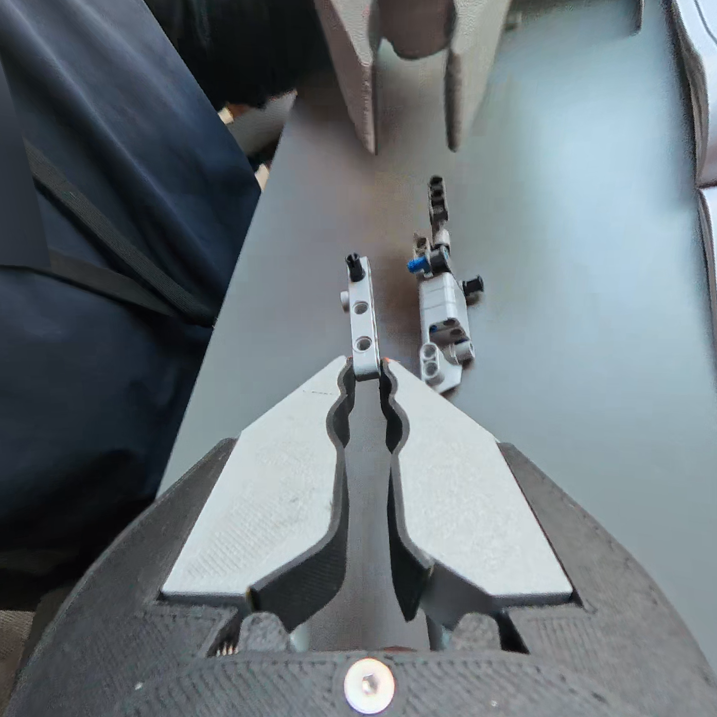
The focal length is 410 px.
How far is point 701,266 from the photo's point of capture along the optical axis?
6.22 inches

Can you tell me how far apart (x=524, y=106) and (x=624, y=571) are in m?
0.249

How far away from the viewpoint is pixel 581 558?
0.065 m

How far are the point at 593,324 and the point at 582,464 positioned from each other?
0.057 metres

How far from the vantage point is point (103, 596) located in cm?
6.0

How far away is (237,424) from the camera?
213 mm

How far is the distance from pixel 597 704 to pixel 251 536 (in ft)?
0.179

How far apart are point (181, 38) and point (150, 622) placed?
434 millimetres

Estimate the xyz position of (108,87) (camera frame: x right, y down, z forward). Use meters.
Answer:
(-0.150, -0.159, 0.273)

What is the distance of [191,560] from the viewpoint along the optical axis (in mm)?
66

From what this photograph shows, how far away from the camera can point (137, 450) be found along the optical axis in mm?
257

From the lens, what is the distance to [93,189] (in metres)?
0.259

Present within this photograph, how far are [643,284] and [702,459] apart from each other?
7.0cm

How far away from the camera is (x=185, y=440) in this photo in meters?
0.222

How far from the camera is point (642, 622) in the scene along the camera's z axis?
0.182ft

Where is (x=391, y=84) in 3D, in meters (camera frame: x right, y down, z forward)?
(0.023, -0.182, 0.305)

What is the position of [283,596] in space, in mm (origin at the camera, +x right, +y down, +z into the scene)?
(-12, 39, 63)

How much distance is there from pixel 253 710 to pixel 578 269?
18.7 centimetres
